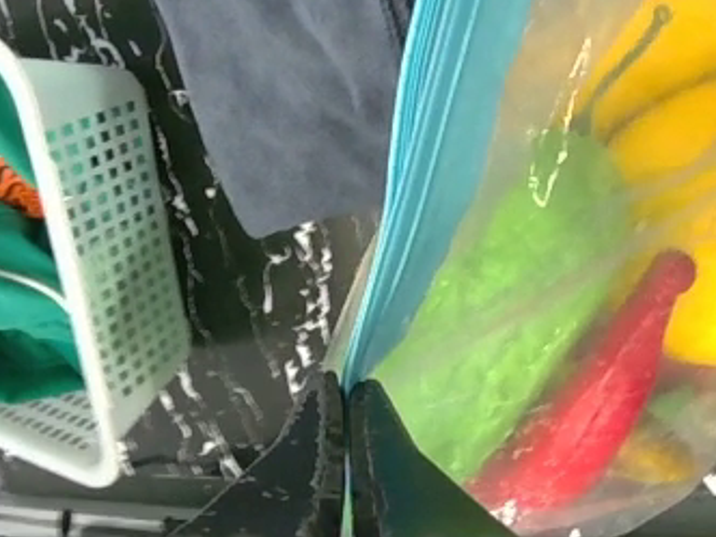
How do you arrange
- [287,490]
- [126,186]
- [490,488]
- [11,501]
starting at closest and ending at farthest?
[287,490] → [490,488] → [126,186] → [11,501]

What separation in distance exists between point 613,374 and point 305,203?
254 millimetres

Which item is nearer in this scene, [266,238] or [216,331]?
[266,238]

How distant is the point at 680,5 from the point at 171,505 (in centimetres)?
56.9

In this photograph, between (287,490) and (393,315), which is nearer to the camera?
(287,490)

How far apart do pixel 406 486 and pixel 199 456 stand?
0.547m

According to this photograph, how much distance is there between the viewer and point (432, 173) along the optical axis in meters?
0.136

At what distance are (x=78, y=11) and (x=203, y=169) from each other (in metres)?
0.128

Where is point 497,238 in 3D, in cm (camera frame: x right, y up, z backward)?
(3.1, 0.7, -19.1)

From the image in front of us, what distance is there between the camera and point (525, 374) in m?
0.192

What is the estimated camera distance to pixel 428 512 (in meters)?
0.085

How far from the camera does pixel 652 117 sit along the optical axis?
20.7cm

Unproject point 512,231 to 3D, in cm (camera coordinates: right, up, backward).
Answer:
(3.5, 0.8, -19.2)

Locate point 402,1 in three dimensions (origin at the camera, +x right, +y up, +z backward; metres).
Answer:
(0.019, 0.114, -0.363)

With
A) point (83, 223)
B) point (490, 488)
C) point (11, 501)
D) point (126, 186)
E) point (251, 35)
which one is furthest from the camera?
point (11, 501)

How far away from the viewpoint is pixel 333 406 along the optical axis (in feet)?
0.403

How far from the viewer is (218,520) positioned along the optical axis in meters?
0.082

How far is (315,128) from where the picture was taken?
0.408 meters

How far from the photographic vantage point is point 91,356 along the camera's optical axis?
0.453 metres

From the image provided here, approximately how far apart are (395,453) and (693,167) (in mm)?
136

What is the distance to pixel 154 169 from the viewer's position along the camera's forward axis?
0.511 meters

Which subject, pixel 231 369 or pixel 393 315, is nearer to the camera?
pixel 393 315

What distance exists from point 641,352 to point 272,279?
1.053ft
